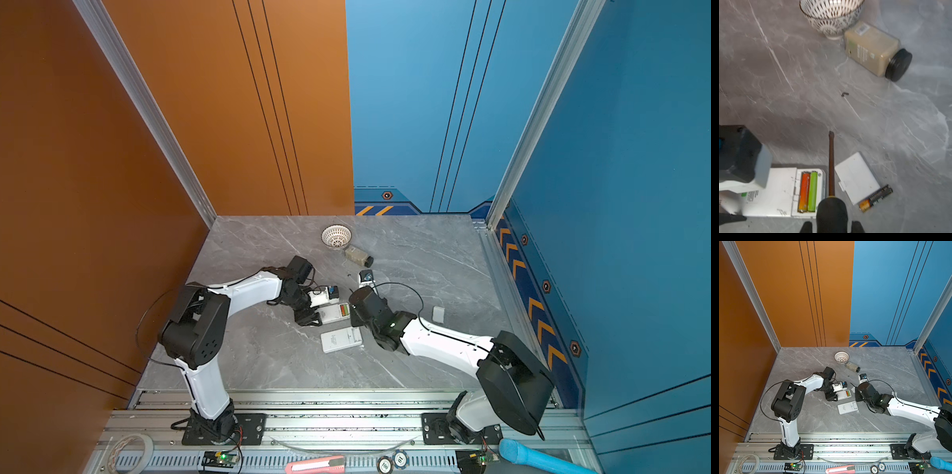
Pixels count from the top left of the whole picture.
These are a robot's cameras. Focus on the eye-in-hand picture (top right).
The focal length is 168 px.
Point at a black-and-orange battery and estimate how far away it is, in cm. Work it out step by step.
Position in the image: (876, 197)
Edges: (859, 208), (890, 187)
Apparent size = √((890 - 859)² + (208 - 187)²) = 37 px
True size ≈ 4.3 cm
Depth = focal length · true size / apparent size = 168 · 4.3 / 37 = 19.5 cm
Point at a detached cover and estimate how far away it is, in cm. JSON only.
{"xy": [856, 177], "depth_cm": 21.0}
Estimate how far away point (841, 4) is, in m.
0.325
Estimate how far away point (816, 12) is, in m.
0.323
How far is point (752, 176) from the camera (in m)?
0.115
